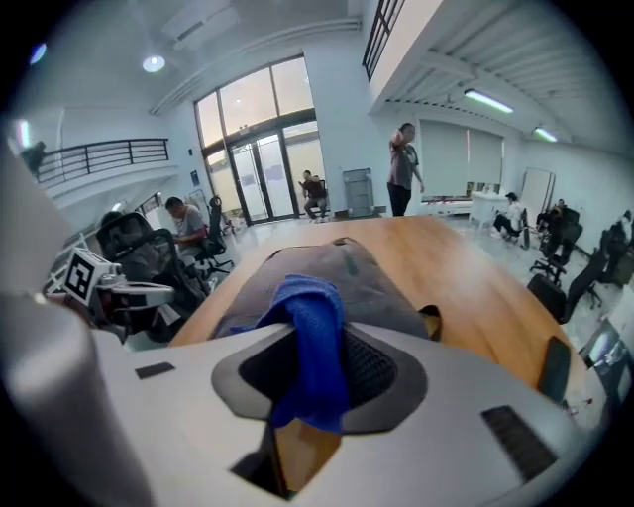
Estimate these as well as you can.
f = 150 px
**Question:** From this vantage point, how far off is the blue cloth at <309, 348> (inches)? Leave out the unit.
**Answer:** 3.4

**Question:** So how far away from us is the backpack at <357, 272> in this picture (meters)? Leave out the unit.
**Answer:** 0.212

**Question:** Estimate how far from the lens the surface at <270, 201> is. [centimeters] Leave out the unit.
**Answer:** 421.9

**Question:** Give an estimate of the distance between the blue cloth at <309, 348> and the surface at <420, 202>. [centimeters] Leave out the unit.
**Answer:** 441.2

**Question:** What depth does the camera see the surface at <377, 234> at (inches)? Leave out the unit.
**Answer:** 26.5

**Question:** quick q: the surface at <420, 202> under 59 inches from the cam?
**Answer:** No

